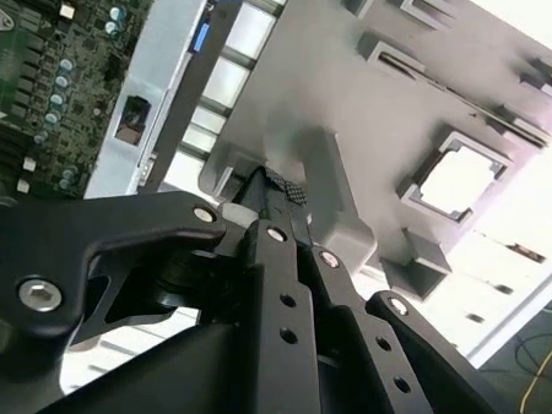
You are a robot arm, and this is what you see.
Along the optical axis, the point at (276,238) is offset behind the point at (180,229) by 2.0 cm.
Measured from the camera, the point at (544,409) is 177.8 cm away.
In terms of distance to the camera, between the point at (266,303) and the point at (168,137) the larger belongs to the point at (168,137).
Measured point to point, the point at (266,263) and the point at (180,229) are 2.0 cm apart.
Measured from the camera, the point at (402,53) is 34.0 cm away.
